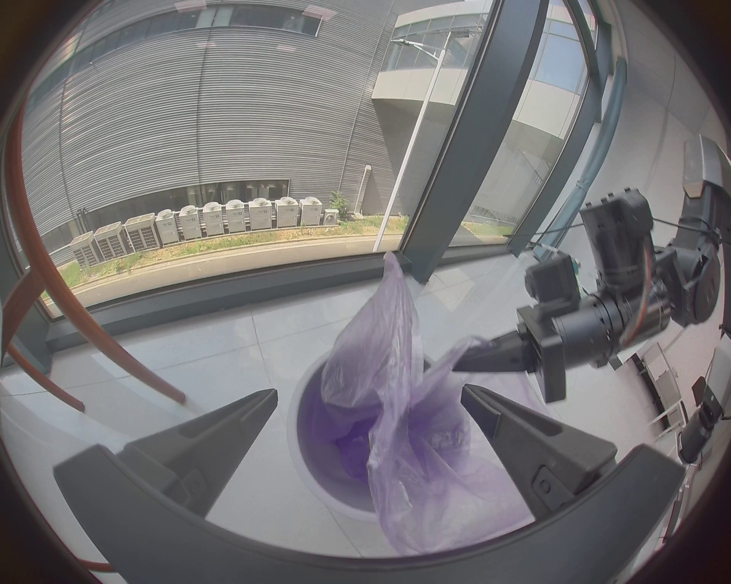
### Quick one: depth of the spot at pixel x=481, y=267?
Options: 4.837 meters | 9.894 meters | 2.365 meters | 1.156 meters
1.156 meters

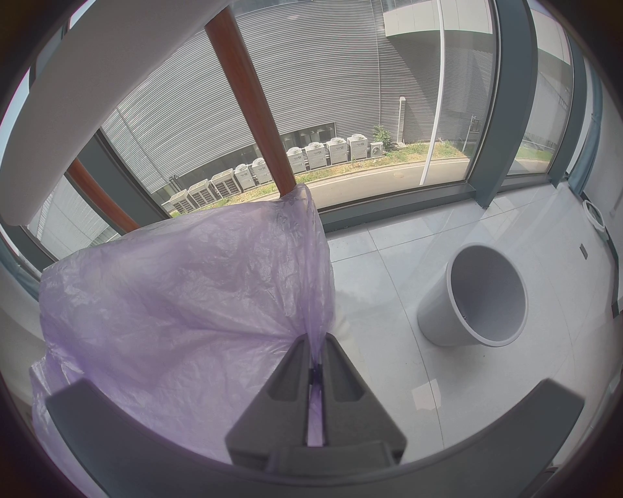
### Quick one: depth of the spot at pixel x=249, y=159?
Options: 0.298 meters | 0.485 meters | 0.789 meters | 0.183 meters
0.485 meters

